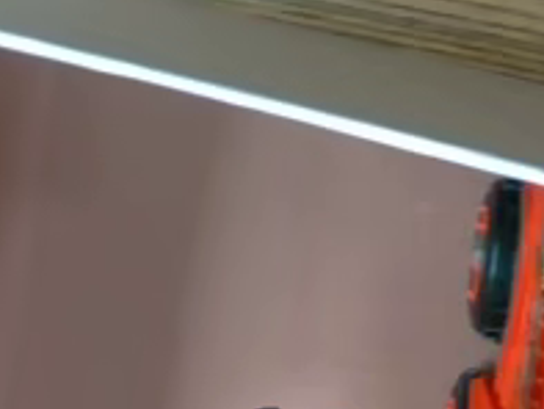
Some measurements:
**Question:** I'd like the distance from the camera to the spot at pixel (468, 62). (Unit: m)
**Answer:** The spot at pixel (468, 62) sits about 0.192 metres away.

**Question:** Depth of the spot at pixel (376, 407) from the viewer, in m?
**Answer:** It's about 0.215 metres away.

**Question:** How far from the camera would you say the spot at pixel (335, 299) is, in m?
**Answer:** It's roughly 0.210 metres from the lens.

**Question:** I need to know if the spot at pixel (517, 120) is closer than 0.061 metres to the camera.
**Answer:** nope

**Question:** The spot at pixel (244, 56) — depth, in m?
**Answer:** Roughly 0.135 metres from the viewpoint.

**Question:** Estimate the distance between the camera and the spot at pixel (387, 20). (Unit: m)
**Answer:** 0.192 metres or so.

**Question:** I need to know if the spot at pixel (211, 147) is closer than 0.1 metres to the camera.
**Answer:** nope

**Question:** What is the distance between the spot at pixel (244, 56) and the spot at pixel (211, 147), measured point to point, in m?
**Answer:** Roughly 0.073 metres.

